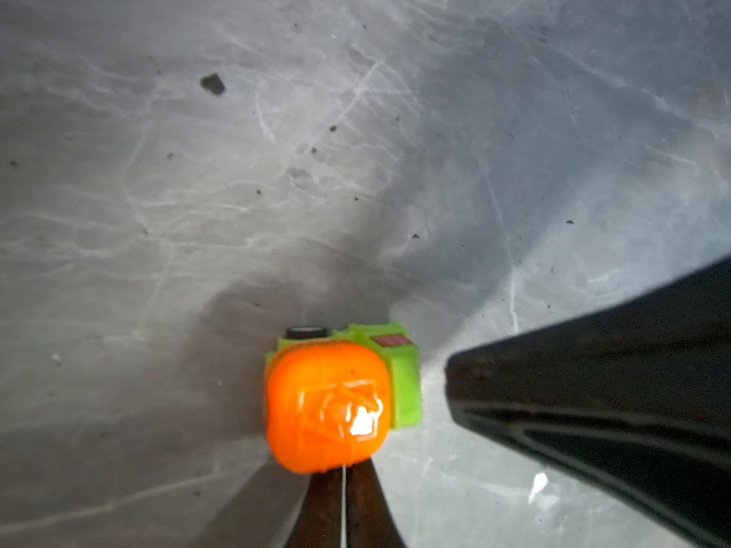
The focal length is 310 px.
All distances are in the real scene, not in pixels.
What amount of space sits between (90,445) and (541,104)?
21.4 centimetres

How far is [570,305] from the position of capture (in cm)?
15.5

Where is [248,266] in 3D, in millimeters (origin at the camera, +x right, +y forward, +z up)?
(-38, 96, 2)

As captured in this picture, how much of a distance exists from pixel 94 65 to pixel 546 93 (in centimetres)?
18.5

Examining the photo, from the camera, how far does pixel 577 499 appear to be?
0.150 meters

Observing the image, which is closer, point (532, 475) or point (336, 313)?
point (336, 313)

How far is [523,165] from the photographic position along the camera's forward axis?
148mm

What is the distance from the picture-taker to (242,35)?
0.099 meters

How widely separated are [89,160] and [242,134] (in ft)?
0.140

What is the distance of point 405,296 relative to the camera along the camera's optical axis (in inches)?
4.67

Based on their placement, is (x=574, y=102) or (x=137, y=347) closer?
(x=137, y=347)

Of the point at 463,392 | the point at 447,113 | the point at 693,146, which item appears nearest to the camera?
the point at 463,392

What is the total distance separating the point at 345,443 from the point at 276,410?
1.7 centimetres

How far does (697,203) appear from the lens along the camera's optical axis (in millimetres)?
207

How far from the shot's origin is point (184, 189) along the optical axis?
0.294 feet

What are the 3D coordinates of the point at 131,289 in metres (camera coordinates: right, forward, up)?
(-0.067, 0.083, -0.004)

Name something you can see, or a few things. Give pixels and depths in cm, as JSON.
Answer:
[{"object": "car", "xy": [334, 399], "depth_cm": 6.9}]

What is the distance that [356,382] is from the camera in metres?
0.071
